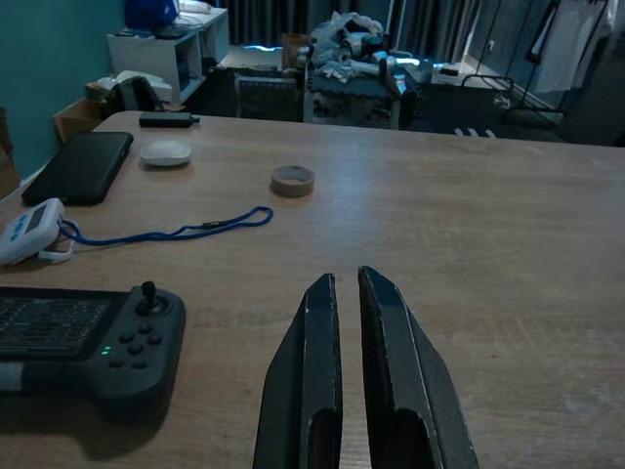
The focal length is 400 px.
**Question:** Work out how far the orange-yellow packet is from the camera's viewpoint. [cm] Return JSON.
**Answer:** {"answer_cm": null}

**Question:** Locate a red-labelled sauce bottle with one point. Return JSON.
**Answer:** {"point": null}

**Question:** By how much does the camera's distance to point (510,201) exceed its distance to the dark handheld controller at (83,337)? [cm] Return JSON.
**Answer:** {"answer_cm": 25.9}

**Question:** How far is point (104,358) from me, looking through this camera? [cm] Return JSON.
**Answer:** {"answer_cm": 22.4}

